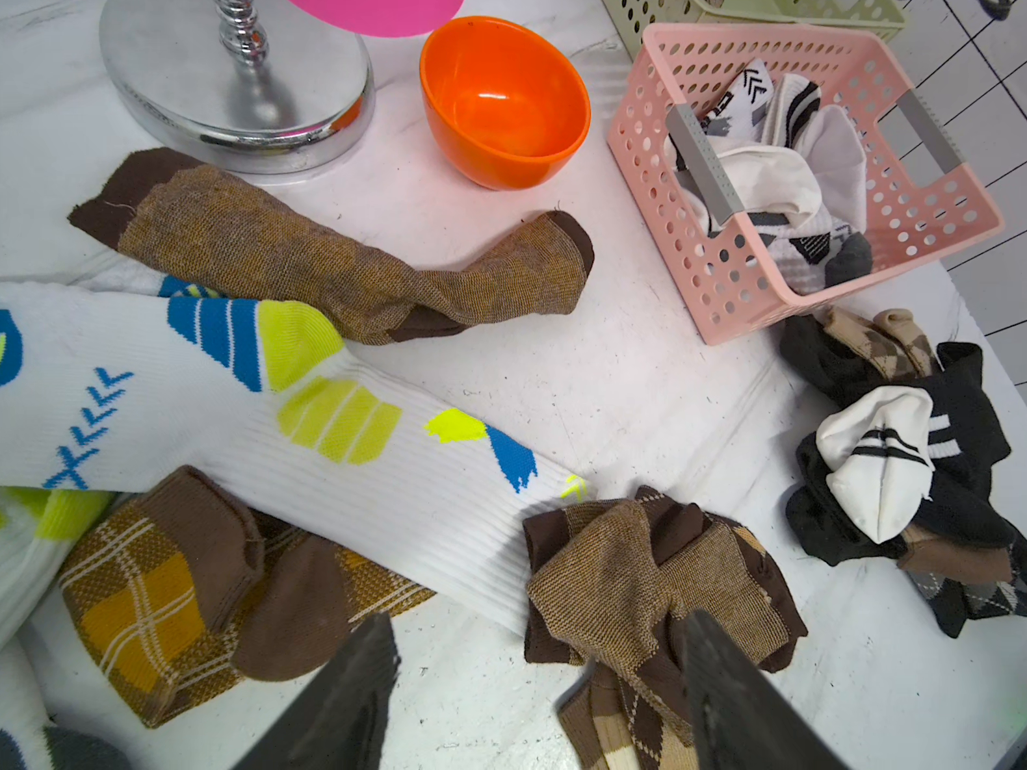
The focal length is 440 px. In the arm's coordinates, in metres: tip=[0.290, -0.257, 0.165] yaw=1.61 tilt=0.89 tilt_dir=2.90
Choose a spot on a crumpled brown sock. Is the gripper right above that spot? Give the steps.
Crumpled brown sock: at (622, 570)
Spot straight below the gripper: (436, 594)
Gap right in the picture ≈ 0.082 m
Gap up in the picture ≈ 0.010 m
Picture right, in the arm's axes = (cos(yaw), sin(yaw)) = (cos(1.61), sin(1.61)) = (-0.039, 0.999)
Picture up, in the arm's axes = (-sin(yaw), cos(yaw)) = (-0.999, -0.039)
Move = gap right * picture right + gap up * picture up = 0.082 * (-0.039, 0.999) + 0.010 * (-0.999, -0.039) = (-0.013, 0.082) m
Target = tip + move = (0.290, -0.257) + (-0.013, 0.082) = (0.277, -0.175) m
Distance to move = sqrt((-0.013)^2 + 0.082^2) = 0.083 m
Lined up (within 0.02 m)? 0.083 >= 0.02, so no
